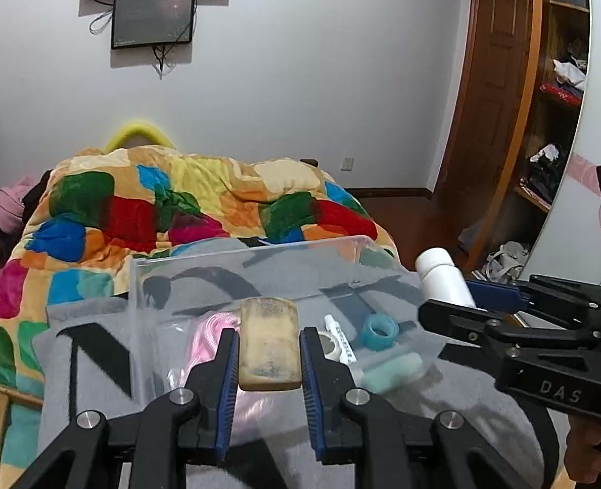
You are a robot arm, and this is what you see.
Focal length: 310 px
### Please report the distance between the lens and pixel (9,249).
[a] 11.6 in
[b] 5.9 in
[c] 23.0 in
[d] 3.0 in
[c]

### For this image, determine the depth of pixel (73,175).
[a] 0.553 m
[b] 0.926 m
[a]

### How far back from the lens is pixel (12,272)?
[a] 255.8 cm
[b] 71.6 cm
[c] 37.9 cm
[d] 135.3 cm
[c]

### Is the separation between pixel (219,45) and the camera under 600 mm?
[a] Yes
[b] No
[b]

